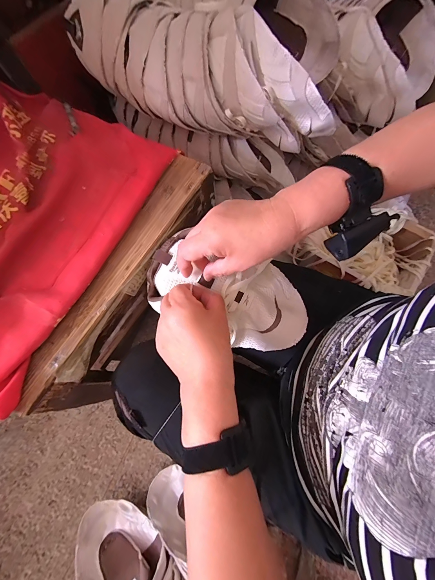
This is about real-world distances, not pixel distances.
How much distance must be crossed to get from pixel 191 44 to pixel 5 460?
1.048 m

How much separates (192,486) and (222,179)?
59.7 centimetres

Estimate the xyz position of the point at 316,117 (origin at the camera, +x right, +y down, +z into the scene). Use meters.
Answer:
(0.163, -0.285, 0.419)

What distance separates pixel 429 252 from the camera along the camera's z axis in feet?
2.234

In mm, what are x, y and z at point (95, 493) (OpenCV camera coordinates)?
(-323, 540, 676)

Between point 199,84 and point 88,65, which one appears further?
point 88,65

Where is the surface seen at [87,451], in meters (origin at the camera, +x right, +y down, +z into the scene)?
(-0.358, 0.445, 0.701)

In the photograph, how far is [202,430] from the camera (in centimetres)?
23.9

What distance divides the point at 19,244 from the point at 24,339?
140mm

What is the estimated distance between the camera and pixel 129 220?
1.226 ft

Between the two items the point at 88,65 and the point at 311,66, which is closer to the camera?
the point at 88,65

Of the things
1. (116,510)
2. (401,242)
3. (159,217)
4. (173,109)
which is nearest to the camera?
(159,217)

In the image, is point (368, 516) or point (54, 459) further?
point (54, 459)

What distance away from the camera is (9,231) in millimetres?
364

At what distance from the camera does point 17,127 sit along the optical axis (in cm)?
39.0

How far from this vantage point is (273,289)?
36.0cm

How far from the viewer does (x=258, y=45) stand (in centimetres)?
37.0

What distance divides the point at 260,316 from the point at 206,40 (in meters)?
0.416

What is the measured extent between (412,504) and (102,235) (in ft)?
1.329

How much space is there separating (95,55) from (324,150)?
1.909ft

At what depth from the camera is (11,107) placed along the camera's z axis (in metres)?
0.398

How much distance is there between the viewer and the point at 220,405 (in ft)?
0.797

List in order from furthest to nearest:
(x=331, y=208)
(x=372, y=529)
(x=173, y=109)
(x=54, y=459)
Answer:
(x=54, y=459) > (x=173, y=109) > (x=331, y=208) > (x=372, y=529)
